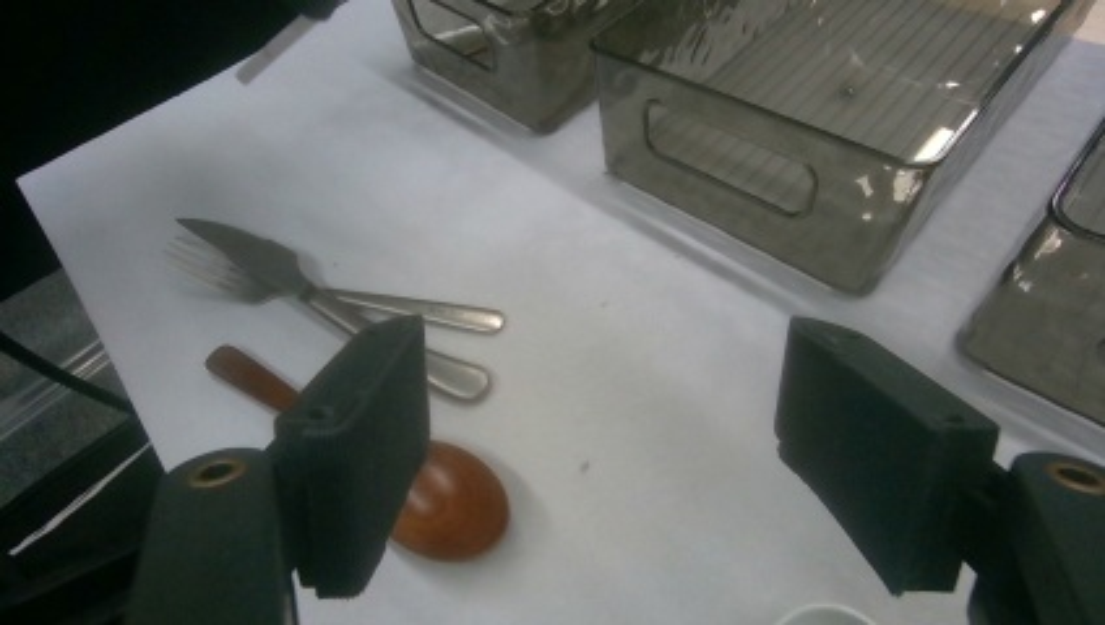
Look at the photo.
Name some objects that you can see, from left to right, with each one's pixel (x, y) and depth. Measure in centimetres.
- silver fork: [196, 259], 31.4 cm
- silver table knife: [277, 266], 30.4 cm
- brown wooden spoon: [454, 509], 19.9 cm
- silver fork: [465, 381], 25.2 cm
- clear gray plastic bin: [530, 61], 30.5 cm
- clear gray plastic bin: [819, 136], 20.1 cm
- clear gray plastic bin: [1041, 326], 19.0 cm

